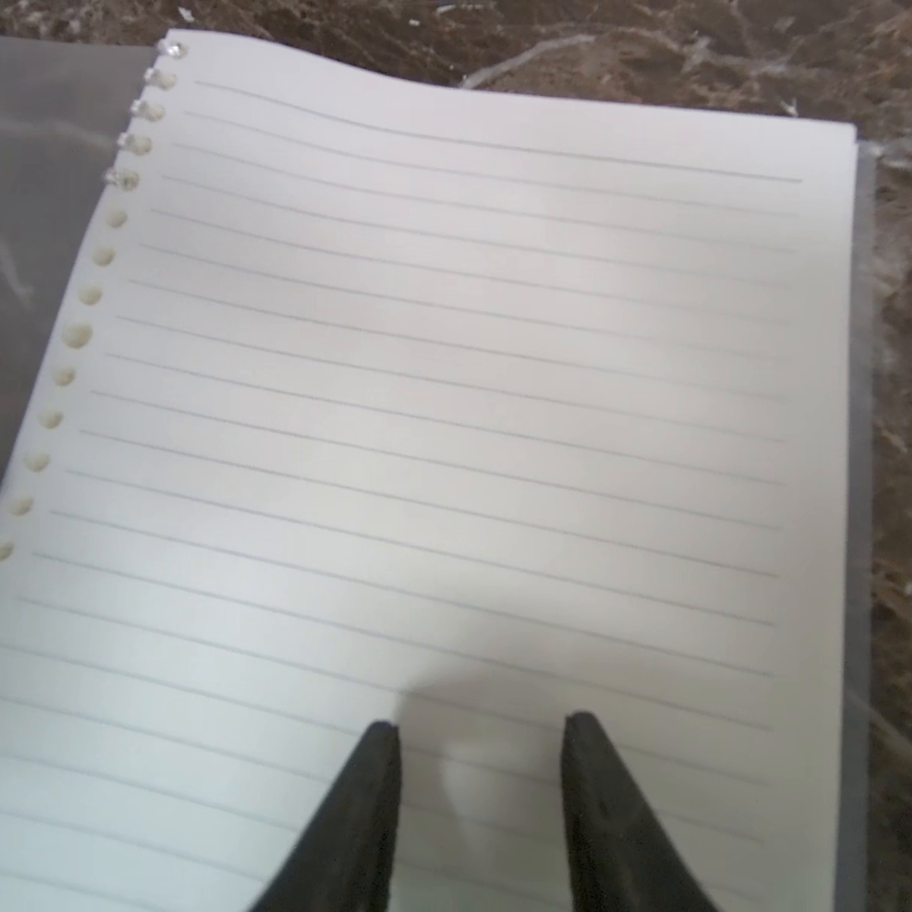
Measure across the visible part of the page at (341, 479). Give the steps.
Actual span ≈ 19.2 cm
Edges: (8, 470), (844, 494)
Apparent span = √((844 − 8)² + (494 − 470)²) = 836 px
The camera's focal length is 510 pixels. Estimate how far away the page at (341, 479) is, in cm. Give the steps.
Distance from the camera = focal length × actual span ÷ apparent span = 510 × 19.2 ÷ 836 = 11.7 cm
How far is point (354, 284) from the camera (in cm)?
12.7
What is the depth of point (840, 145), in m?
0.131
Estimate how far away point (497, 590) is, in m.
0.109
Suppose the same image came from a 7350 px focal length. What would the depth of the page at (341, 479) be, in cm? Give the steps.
Distance from the camera = focal length × actual span ÷ apparent span = 7350 × 19.2 ÷ 836 = 168.8 cm
